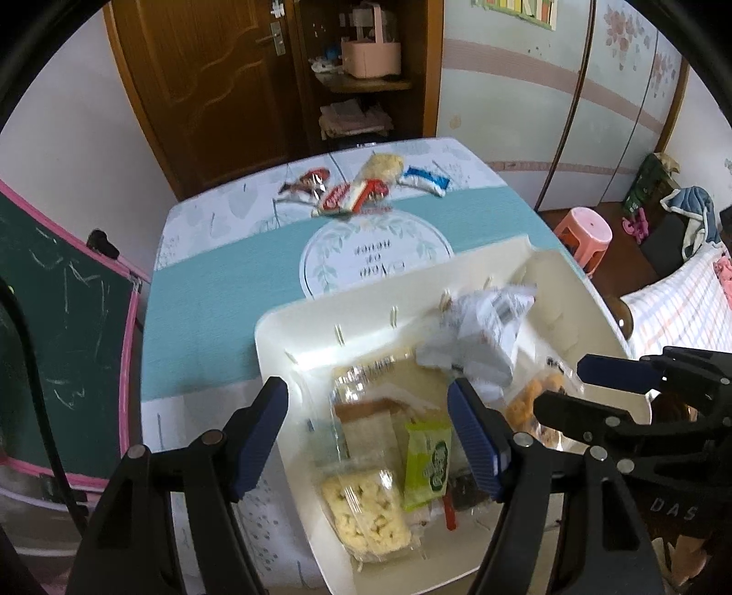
Of the rice cracker near <366, 512> and the table near <206, 293>, which is a longer way from the camera? Answer: table
What distance separates the point at <492, 202> from the camera (cm)? Digits only. Answer: 41.9
what is distance of the point at <557, 273> to the camera
I need it in cm. Digits only. Answer: 25.6
Which is further into the scene, the point at <170, 143> or the bin near <457, 274>? Answer: point at <170, 143>
When you look at this picture and think about how far things are from the camera, which would you say is nearer, the point at <478, 95> or the point at <340, 452>? Answer: point at <340, 452>
Tell me how far it is between the rice cracker near <366, 512> and the bin near <457, 274>. I need it in cm. Digits only. Answer: 23.3
If you stretched a string from the table near <206, 293> straight to the point at <492, 202>, how long would it be (cm)? Digits only. Answer: 47.3
Tell me the distance between the camera and the point at <293, 534>. I need it in cm. Digits only. Answer: 20.0
